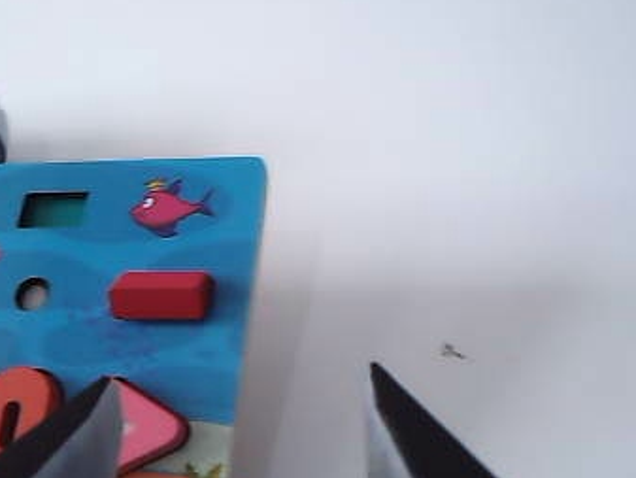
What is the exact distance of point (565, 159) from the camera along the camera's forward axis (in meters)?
0.353

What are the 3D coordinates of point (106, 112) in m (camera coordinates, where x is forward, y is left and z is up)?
(0.436, 0.108, 0.065)

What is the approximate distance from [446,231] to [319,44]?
15.1 centimetres

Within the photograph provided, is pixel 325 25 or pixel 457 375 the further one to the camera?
pixel 325 25

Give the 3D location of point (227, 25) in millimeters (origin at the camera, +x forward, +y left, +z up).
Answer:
(471, 50, 117)

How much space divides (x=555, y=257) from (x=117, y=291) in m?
0.159

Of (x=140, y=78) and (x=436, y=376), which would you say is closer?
(x=436, y=376)

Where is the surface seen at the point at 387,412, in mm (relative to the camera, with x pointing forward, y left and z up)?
(100, -8, -20)

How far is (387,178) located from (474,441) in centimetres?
12.9

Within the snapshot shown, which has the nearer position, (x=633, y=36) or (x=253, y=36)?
(x=633, y=36)

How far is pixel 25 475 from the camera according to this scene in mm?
87

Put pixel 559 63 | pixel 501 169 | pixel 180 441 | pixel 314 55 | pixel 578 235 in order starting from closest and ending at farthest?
pixel 180 441
pixel 578 235
pixel 501 169
pixel 559 63
pixel 314 55

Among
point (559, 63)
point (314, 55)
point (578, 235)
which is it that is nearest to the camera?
point (578, 235)

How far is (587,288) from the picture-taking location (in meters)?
0.307

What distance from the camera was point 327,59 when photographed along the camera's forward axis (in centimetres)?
43.1

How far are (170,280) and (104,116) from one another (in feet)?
0.632

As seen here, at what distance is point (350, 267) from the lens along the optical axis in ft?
1.091

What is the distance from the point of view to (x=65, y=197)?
0.300 meters

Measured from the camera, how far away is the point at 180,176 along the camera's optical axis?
0.294 meters

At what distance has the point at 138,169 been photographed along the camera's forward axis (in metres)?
0.298

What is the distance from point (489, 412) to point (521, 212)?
9.1 centimetres

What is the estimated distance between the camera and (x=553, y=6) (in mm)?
426

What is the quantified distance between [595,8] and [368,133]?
13.1cm
